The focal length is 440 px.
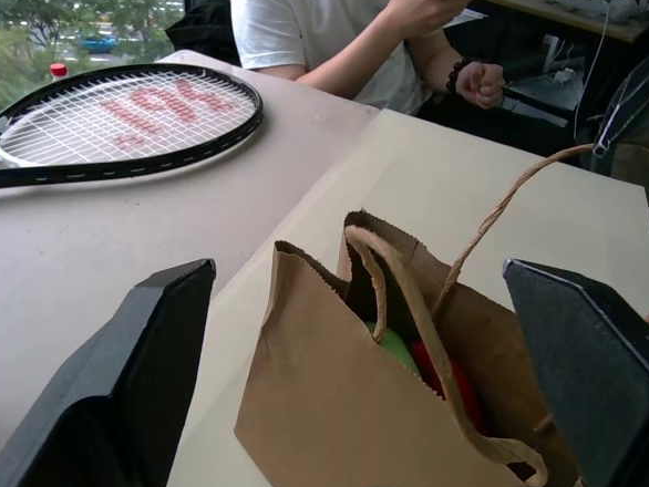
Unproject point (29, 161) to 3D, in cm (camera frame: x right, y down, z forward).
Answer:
(-27.9, -7.8, 40.9)

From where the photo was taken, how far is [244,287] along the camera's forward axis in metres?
0.356

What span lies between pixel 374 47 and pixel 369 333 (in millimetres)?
615

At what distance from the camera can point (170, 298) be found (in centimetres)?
7.7

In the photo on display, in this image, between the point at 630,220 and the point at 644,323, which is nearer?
the point at 644,323

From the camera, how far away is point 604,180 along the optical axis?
20.97 inches

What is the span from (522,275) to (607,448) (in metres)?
0.039

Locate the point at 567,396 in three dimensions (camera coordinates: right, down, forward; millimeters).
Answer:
(45, 28, 78)

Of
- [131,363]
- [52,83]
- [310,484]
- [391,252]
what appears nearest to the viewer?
[131,363]

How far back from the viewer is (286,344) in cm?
20.8

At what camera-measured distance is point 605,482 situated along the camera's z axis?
68 mm

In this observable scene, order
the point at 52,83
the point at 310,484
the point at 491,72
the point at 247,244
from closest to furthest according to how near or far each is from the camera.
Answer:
the point at 310,484 → the point at 247,244 → the point at 52,83 → the point at 491,72

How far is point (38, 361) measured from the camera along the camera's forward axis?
0.934 ft

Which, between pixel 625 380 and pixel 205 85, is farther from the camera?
pixel 205 85

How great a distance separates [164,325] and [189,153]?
41.4cm

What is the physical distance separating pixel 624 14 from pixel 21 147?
147.7 centimetres

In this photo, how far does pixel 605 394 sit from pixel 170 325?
7.3 centimetres

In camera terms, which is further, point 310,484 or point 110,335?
point 310,484

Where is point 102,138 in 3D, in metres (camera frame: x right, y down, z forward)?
(-0.233, -0.110, 0.456)

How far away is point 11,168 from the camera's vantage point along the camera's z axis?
1.257ft

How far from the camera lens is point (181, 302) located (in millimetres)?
82

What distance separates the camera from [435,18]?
0.644 metres

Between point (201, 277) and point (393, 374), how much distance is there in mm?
101
